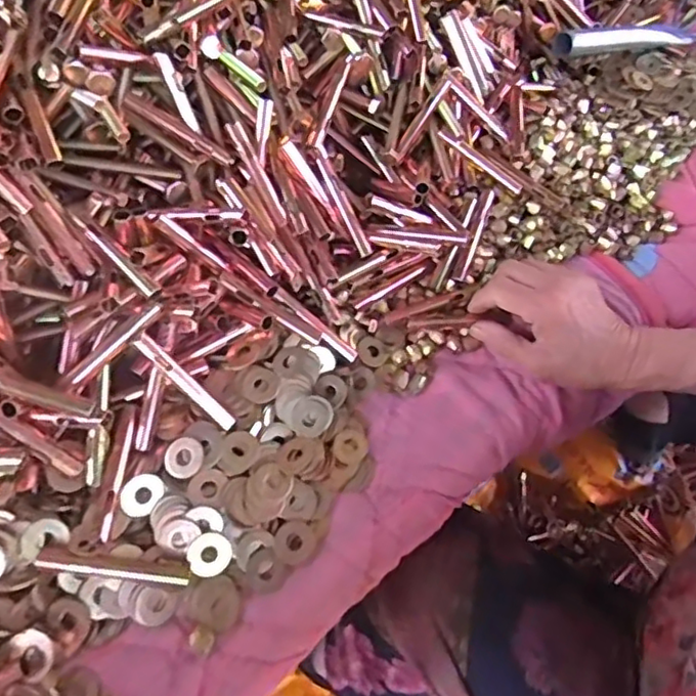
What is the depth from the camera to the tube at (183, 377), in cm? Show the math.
Edge pixels: (137, 338), (231, 428)
Actual size parallel to the image plane: about 8.4 cm
Size in pixels = sqrt((231 - 137)^2 + (428 - 338)^2) = 130 px
Focal length: about 630 px
Distance = focal length * actual size / size in pixels = 630 * 8.4 / 130 = 40.7 cm
